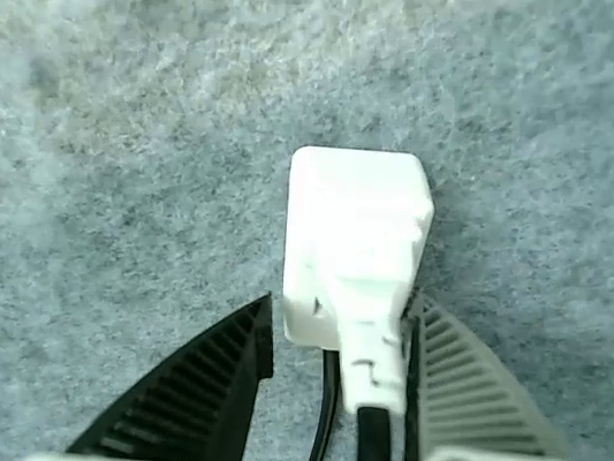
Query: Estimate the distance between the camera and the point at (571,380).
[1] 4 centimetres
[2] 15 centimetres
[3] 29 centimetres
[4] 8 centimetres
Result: [2] 15 centimetres
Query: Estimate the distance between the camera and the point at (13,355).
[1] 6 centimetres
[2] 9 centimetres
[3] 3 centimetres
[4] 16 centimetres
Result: [4] 16 centimetres
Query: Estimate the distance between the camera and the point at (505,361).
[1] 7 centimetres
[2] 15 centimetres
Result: [2] 15 centimetres
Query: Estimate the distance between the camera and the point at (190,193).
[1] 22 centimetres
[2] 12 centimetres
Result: [2] 12 centimetres
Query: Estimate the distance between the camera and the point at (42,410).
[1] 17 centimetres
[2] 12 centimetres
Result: [1] 17 centimetres
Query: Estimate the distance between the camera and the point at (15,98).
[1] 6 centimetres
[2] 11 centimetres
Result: [2] 11 centimetres
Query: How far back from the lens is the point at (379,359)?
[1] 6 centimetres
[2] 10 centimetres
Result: [2] 10 centimetres
